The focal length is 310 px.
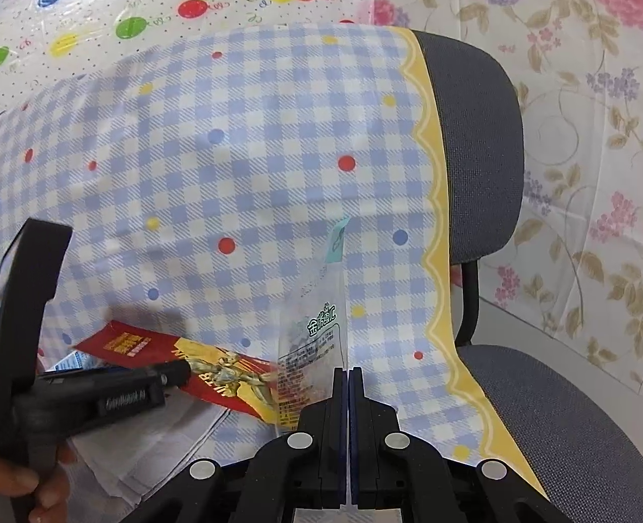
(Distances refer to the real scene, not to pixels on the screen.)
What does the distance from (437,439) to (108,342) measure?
28.8 cm

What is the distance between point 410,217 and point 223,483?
0.872ft

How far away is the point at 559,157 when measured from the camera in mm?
305

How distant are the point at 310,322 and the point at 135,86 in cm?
28.7

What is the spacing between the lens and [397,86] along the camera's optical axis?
26.3 cm

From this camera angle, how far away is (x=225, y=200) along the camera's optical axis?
0.26 meters

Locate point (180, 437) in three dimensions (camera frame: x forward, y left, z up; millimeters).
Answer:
(193, 112, -130)

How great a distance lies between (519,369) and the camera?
0.807ft

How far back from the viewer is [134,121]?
235 mm

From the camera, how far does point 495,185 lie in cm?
28.0

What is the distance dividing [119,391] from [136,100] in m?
0.26

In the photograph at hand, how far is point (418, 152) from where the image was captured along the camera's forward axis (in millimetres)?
270

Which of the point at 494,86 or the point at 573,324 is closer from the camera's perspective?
the point at 494,86

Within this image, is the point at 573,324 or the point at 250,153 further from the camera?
the point at 573,324

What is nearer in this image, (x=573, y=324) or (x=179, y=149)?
(x=179, y=149)

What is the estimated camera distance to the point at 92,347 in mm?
209

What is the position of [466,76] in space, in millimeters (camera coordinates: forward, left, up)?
(265, -148, 206)
